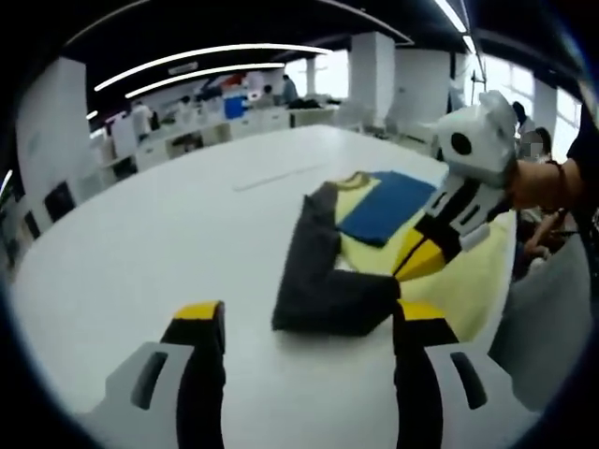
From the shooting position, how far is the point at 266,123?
223.1 centimetres

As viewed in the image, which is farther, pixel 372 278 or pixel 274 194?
pixel 274 194

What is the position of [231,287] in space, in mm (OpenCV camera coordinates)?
(-101, 89, 242)

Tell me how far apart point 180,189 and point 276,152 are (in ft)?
1.238

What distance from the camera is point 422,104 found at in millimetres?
3226

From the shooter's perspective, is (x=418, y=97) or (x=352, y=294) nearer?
(x=352, y=294)

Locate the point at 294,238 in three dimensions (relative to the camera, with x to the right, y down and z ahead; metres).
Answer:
(-0.020, 0.028, 0.306)

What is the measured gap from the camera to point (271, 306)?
0.220m

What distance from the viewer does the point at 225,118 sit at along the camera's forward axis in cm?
203.1

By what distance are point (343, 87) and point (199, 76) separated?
407.3 cm

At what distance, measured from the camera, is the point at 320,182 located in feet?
1.606

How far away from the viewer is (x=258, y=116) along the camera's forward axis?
214.3 centimetres

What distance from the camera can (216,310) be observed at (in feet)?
0.291

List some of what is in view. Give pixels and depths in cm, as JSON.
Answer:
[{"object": "white table", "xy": [168, 224], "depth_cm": 36.4}, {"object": "thin strip", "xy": [281, 176], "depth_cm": 53.0}, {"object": "blue rectangular template", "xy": [384, 206], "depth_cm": 38.4}, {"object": "yellow garment", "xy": [468, 271], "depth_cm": 23.0}]

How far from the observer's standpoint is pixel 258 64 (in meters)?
4.526

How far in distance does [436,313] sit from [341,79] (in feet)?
18.290

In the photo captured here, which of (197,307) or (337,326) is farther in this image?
(337,326)

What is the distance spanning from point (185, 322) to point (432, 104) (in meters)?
4.746
